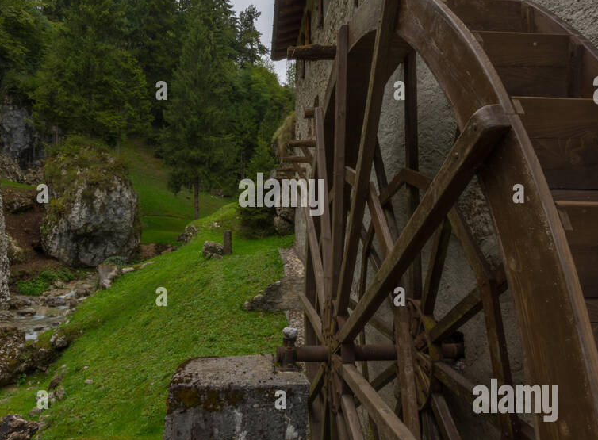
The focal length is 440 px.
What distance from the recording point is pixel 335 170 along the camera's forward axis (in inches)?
129

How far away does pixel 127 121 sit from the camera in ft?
78.6

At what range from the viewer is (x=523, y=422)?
2152 millimetres

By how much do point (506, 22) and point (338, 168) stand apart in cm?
137

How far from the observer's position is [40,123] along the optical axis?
24.7 metres

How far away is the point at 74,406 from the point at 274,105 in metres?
35.5

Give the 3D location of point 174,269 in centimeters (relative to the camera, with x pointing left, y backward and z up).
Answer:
(442, -1524, -174)

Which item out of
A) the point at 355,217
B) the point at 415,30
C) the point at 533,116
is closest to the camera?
the point at 533,116

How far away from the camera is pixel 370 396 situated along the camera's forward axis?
2358 millimetres

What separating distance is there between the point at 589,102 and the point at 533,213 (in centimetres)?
74

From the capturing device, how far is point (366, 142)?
2.73 metres

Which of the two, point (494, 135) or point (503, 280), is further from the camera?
point (503, 280)

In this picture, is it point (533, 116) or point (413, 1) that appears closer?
point (533, 116)

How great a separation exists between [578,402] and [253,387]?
3.31 m

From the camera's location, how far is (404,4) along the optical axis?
2.32 meters

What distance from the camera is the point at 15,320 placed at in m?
12.8

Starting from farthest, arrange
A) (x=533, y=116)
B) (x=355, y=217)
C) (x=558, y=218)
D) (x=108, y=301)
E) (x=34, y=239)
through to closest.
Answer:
(x=34, y=239) → (x=108, y=301) → (x=355, y=217) → (x=533, y=116) → (x=558, y=218)

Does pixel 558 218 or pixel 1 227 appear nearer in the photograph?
pixel 558 218

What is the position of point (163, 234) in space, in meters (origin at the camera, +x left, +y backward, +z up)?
(7.56, -24.13, -0.82)

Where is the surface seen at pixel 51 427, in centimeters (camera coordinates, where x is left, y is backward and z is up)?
(408, -696, -341)

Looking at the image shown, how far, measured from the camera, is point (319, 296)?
387cm

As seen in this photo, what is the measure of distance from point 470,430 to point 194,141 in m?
25.9

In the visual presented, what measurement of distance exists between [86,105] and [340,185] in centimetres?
2292
